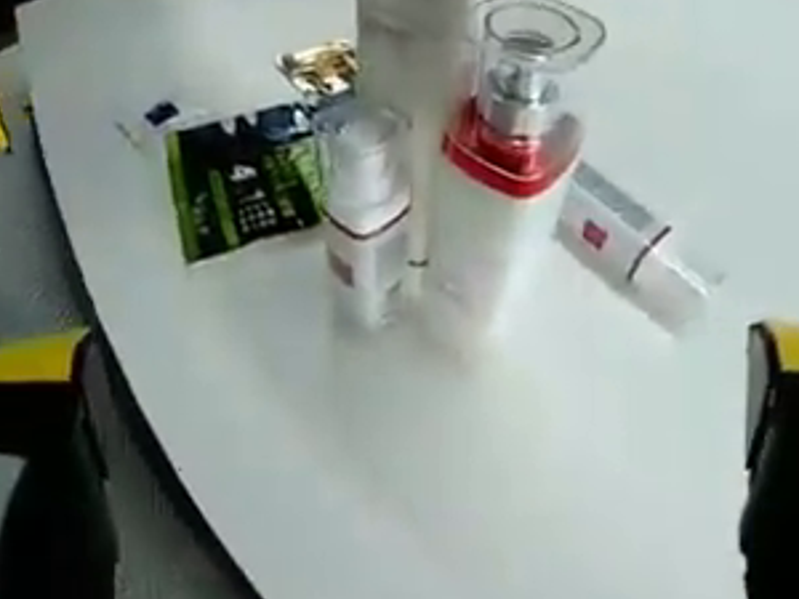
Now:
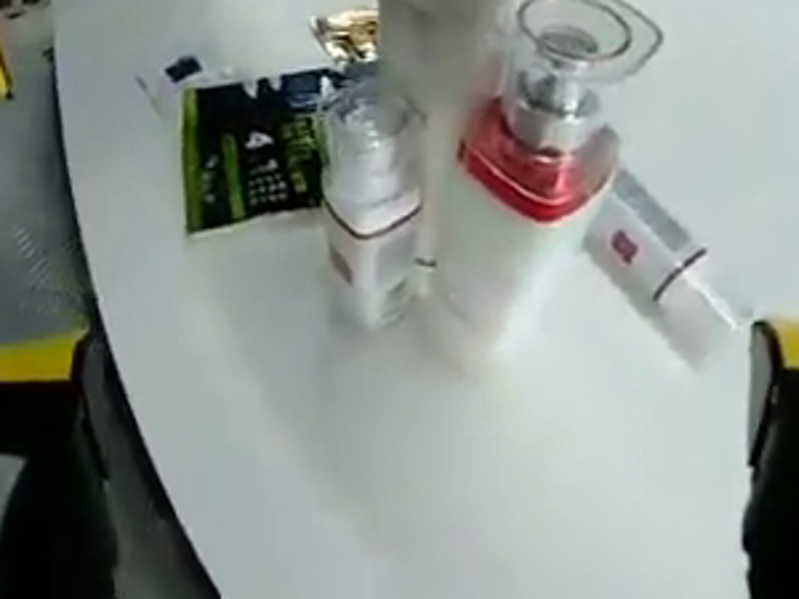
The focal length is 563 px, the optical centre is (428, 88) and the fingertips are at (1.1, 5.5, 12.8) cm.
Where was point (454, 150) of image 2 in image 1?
[438, 147]
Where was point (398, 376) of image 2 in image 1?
[400, 370]
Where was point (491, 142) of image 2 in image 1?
[470, 134]
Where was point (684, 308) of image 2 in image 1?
[657, 284]
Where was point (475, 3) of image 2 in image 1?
[446, 19]
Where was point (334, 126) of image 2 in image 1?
[328, 141]
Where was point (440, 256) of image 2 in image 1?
[431, 254]
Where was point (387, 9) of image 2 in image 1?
[366, 34]
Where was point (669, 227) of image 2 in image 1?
[634, 210]
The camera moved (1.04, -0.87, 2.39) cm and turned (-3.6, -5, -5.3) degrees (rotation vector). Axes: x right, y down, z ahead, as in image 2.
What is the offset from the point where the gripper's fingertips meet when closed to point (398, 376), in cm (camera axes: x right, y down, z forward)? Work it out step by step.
Same point in image 1: (400, 370)
Lens distortion: significant, but it mostly cancels in the depth
Without the rotation = (400, 370) rotated by (3.6, 5, 5.3) degrees = (426, 325)
Disparity in y = 325 - 376 = -51 px
Pixels from centre = 325 - 88 = 237 px
Depth = (focal length × move down - pixels from centre × move ahead) / disparity = (563 × (-0.87) - 237 × 2.39) / (-51) = (-489.81 - 566.43) / (-51) = -1056.24 / (-51) = 20.7 cm
Right of the camera ≈ -1.2 cm
Down from the camera ≈ 11.7 cm
Offset = (right, down, depth) - fingertips = (-1.2, 11.7, 20.7) - (1.1, 5.5, 12.8) = (-2.3, 6.2, 7.9) cm
Between the fingers? no
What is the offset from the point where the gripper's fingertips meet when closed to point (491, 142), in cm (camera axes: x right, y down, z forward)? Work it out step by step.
Same point in image 1: (470, 134)
Lens distortion: small
Without the rotation = (470, 134) rotated by (3.6, 5, 5.3) degrees = (517, 105)
Disparity in y = 105 - 142 = -37 px
Pixels from centre = 105 - 88 = 17 px
Depth = (focal length × move down - pixels from centre × move ahead) / disparity = (563 × (-0.87) - 17 × 2.39) / (-37) = (-489.81 - 40.63) / (-37) = -530.44 / (-37) = 14.3 cm
Right of the camera = (x - centre x) × depth / focal length = (491 - 428) × 14.3 / 563 = 1.6 cm
Down from the camera = (y - centre y) × depth / focal length = (142 - 88) × 14.3 / 563 = 1.4 cm
Offset = (right, down, depth) - fingertips = (1.6, 1.4, 14.3) - (1.1, 5.5, 12.8) = (0.5, -4.1, 1.5) cm
Between the fingers? no
